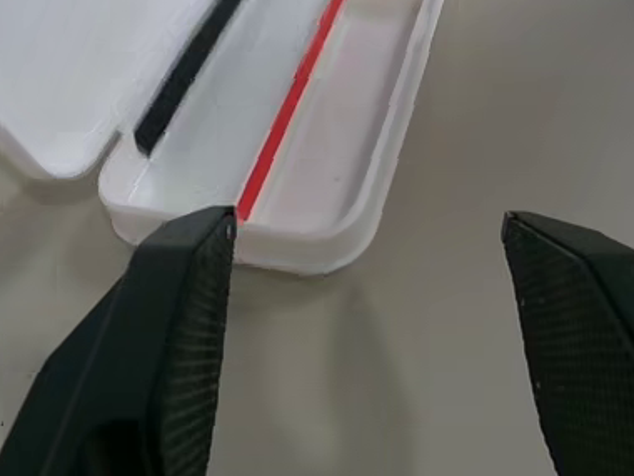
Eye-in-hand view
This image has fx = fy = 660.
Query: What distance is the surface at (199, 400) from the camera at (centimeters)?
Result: Estimated at 7.6 centimeters.
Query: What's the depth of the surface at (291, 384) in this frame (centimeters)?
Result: Estimated at 16.4 centimeters.
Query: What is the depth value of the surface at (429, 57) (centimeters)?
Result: I'd say 22.5 centimeters.
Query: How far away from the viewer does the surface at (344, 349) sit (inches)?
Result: Around 6.6 inches.
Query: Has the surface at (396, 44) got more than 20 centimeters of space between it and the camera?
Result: yes
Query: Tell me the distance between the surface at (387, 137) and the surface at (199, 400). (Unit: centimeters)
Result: Best guess: 13.1 centimeters.
